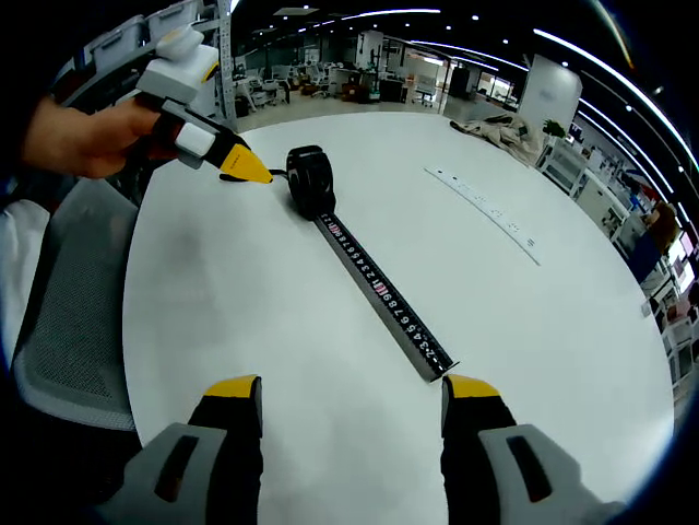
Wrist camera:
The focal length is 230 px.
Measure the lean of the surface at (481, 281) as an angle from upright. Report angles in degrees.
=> About 90°
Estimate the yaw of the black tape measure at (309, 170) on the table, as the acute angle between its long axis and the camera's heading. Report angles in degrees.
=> About 37°
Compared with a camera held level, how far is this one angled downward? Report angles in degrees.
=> About 50°
